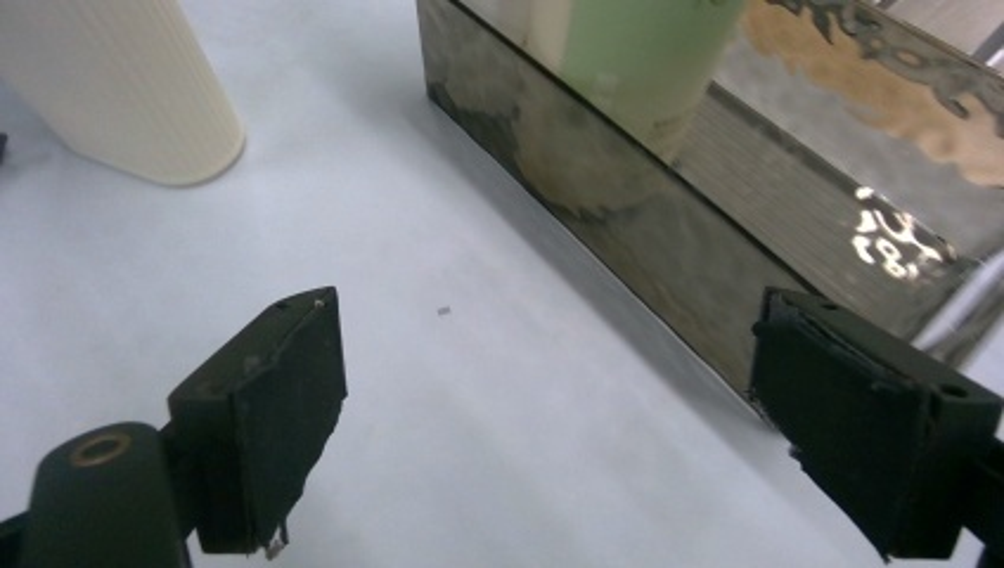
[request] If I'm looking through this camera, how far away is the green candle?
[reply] 7 inches
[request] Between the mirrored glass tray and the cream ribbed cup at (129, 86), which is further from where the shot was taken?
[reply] the mirrored glass tray
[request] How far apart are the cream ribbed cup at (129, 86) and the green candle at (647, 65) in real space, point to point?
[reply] 8 inches
